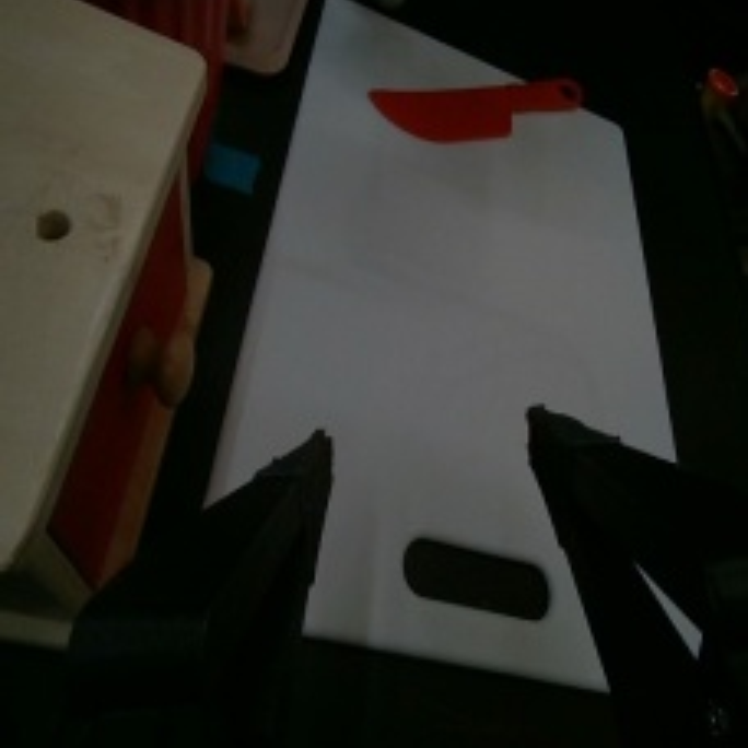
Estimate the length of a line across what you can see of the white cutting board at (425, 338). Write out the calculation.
Physical span ≈ 27.8 cm
Edge pixels: (257, 299), (662, 395)
Apparent span = √((662 - 257)² + (395 - 299)²) = 416 px
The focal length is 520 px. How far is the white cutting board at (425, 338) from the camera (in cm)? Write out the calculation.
Distance from the camera = focal length × physical span / apparent span = 520 × 27.8 / 416 = 34.8 cm
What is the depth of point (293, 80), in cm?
37.2
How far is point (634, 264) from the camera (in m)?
0.415
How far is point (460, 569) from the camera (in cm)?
27.0
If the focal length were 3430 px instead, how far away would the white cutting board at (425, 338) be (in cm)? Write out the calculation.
Distance from the camera = focal length × physical span / apparent span = 3430 × 27.8 / 416 = 229.2 cm
